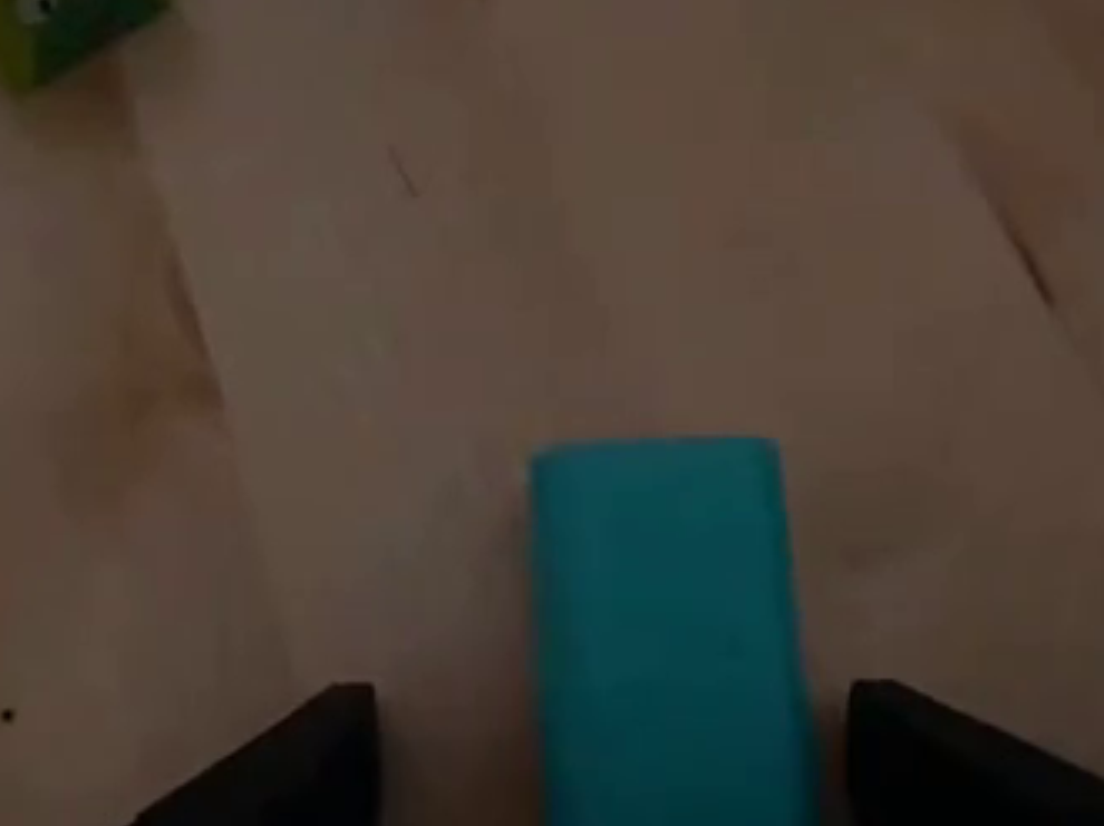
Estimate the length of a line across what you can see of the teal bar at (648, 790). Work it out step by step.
Physical size: about 2.1 cm
Edge pixels: (547, 795), (815, 782)
Size in the image = sqrt((815 - 547)^2 + (795 - 782)^2) = 268 px
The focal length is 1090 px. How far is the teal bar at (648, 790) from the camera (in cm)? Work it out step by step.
Depth = focal length * physical size / size in the image = 1090 * 2.1 / 268 = 8.5 cm
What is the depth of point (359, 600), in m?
0.11
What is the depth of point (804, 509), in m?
0.11
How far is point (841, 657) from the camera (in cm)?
10.6
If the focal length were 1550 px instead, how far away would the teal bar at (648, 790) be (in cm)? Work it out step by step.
Depth = focal length * physical size / size in the image = 1550 * 2.1 / 268 = 12.1 cm
